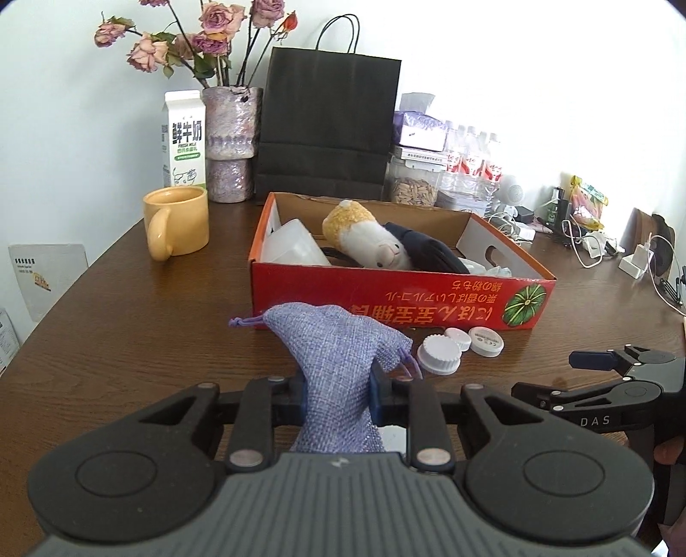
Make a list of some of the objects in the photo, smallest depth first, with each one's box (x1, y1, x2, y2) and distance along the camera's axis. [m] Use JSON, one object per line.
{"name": "white bottle cap", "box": [417, 335, 461, 375], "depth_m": 0.263}
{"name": "white plastic cup", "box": [260, 219, 331, 266], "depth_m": 0.270}
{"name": "red cardboard box", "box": [249, 193, 556, 330], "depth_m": 0.285}
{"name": "white bottle cap", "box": [444, 328, 472, 352], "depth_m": 0.296}
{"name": "white bottle cap", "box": [469, 326, 504, 357], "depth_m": 0.296}
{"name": "plush toy", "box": [322, 200, 412, 270], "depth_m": 0.349}
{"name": "yellow mug", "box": [143, 186, 209, 261], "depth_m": 0.366}
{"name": "white milk carton", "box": [162, 90, 206, 187], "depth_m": 0.468}
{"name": "ceramic flower vase", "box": [202, 87, 263, 203], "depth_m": 0.512}
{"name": "black paper bag", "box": [256, 48, 401, 200], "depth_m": 0.550}
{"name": "clear plastic food container", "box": [386, 156, 445, 206], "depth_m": 0.620}
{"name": "clear plastic water bottle", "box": [444, 121, 465, 173], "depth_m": 0.663}
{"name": "clear plastic water bottle", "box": [460, 126, 483, 176], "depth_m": 0.674}
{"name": "clear plastic water bottle", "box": [481, 133, 502, 183], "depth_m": 0.687}

